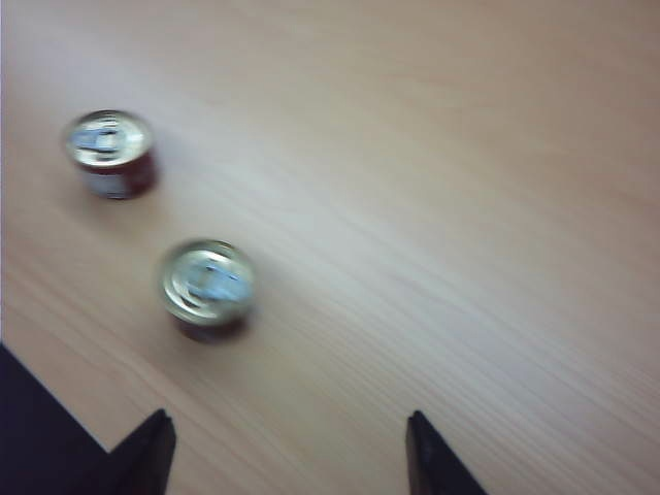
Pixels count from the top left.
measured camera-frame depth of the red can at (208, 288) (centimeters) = 26.4
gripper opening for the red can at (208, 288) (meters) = 0.052
